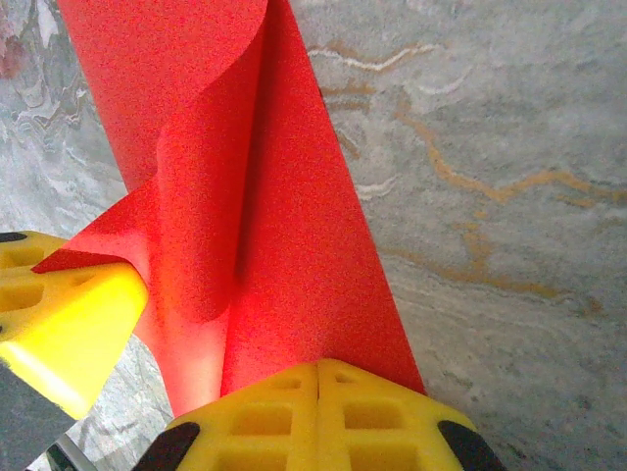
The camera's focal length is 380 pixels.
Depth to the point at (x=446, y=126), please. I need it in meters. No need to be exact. Approx. 0.06 m
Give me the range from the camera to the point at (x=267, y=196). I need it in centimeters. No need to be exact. Approx. 9 cm
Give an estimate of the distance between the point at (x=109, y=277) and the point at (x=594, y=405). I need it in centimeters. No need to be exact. Approx. 11 cm
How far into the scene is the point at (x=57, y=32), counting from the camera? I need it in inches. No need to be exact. Approx. 6 in
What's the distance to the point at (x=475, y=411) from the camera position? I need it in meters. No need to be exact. Approx. 0.07 m
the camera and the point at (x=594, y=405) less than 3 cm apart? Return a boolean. False
